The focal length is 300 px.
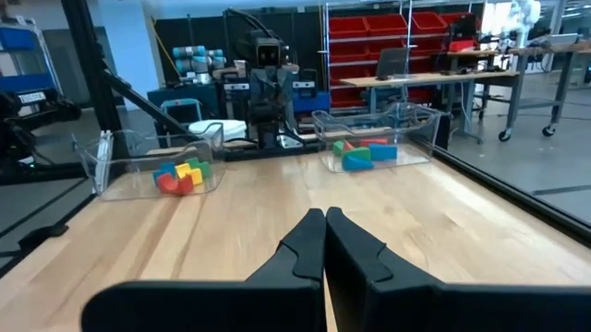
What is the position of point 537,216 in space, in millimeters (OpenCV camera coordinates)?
(334, 69, 413)

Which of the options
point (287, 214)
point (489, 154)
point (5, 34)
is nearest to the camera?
point (287, 214)

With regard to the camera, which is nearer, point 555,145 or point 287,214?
point 287,214

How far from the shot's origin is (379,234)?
40.9 centimetres

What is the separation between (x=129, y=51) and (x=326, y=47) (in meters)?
3.094

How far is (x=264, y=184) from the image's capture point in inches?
23.59

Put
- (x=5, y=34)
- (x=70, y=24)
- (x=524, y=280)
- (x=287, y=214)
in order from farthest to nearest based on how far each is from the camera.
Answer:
(x=5, y=34), (x=70, y=24), (x=287, y=214), (x=524, y=280)

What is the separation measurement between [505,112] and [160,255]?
4.937m

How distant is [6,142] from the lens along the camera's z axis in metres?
0.670

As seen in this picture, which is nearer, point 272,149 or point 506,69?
point 272,149

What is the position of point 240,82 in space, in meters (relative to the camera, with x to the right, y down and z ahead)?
(-0.108, -0.160, 0.565)

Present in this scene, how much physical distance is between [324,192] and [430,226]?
7.54 inches

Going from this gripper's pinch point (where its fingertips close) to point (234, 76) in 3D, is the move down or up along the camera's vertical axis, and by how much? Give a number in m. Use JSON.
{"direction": "up", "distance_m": 0.189}

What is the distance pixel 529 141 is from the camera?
3213 millimetres

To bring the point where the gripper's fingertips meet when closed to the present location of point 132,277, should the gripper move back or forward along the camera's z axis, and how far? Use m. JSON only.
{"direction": "forward", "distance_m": 0.252}

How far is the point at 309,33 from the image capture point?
13.211ft

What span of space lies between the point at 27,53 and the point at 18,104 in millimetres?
3988

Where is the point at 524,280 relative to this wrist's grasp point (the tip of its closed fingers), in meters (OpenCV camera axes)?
(0.227, 0.101, 0.203)

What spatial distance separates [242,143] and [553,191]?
7.861ft

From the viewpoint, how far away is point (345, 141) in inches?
26.31

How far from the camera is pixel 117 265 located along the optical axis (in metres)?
0.387

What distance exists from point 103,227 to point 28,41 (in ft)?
14.568

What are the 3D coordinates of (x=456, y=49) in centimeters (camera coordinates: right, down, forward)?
(198.9, -147.6, 372.3)

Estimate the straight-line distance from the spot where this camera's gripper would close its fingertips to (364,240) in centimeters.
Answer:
3.2

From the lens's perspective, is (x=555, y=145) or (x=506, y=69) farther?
(x=506, y=69)

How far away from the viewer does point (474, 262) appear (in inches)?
13.50

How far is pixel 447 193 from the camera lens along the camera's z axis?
20.00 inches
